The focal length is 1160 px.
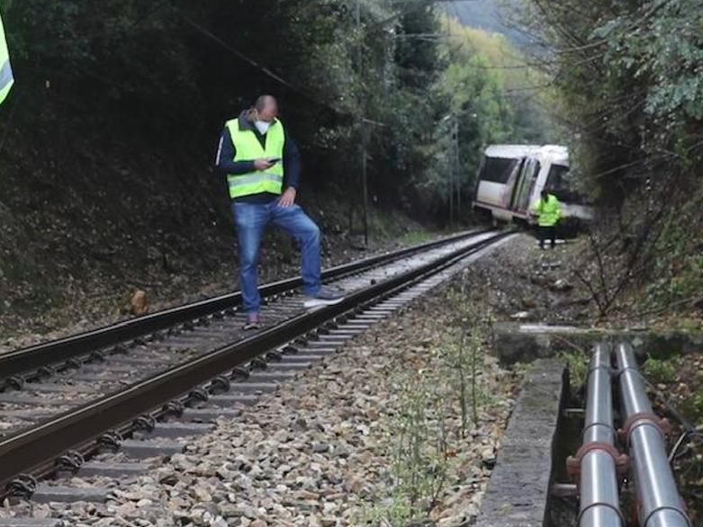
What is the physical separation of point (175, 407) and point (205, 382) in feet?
2.89

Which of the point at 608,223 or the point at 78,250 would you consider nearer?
the point at 78,250

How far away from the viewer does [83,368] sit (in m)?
8.39

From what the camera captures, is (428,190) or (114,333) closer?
(114,333)

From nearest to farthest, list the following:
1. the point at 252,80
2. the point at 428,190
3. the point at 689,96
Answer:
1. the point at 689,96
2. the point at 252,80
3. the point at 428,190

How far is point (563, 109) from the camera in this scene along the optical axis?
2894cm

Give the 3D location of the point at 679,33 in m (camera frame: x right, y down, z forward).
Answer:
(2.19, -1.55, 7.95)

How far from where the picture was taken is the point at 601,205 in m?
26.7

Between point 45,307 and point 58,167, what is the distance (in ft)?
14.6

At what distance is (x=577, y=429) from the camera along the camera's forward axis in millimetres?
7195

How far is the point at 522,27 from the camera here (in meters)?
27.1

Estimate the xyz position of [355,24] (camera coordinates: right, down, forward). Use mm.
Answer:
(97, -6471, 31384)

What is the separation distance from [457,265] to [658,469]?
1910cm

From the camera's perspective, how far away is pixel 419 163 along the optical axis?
50397 mm

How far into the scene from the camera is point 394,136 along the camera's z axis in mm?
45883

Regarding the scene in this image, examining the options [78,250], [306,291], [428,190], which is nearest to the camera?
[306,291]

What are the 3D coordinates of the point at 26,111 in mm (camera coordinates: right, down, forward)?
(-4671, -2195, 16359)

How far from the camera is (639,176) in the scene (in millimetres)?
17568

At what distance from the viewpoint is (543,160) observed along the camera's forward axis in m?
40.7

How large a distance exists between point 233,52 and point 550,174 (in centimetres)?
2205

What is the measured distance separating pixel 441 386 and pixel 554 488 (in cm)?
237

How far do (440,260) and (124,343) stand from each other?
612 inches
